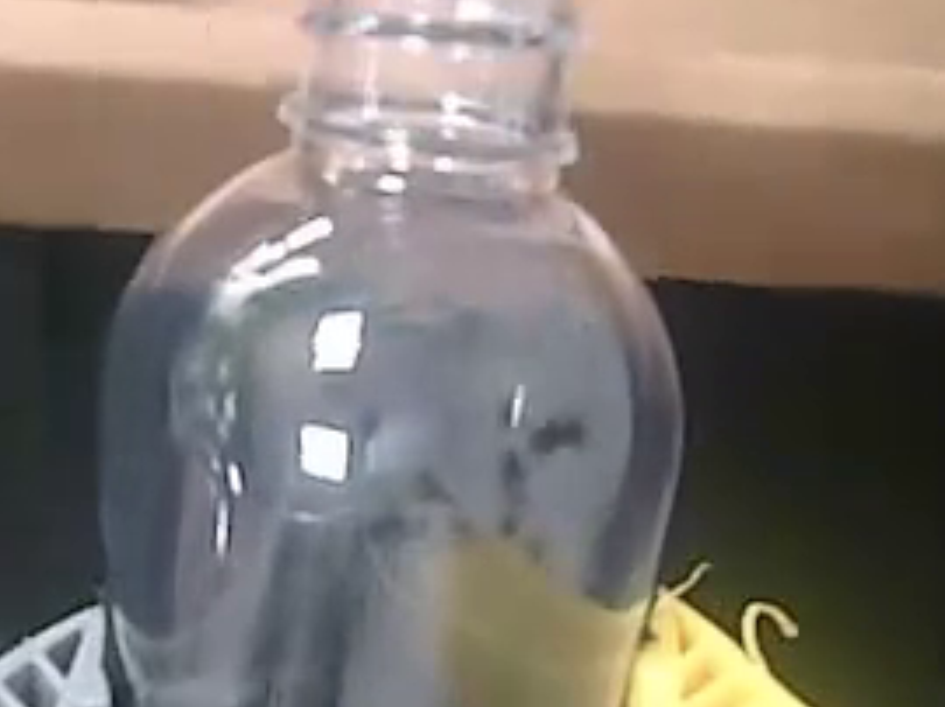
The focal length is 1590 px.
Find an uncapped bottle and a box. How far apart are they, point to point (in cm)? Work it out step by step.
Uncapped bottle: at (400, 320), depth ≈ 10.5 cm
Box: at (729, 194), depth ≈ 16.9 cm
Difference in the image plane ≈ 4.1 cm
Depth difference = 16.9 - 10.5 = 6.4 cm
Total distance = √(difference in the image plane² + depth difference²) = √(4.1² + 6.4²) = 7.6 cm
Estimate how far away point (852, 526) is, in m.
0.19
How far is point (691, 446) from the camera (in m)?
0.20
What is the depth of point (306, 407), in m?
0.10
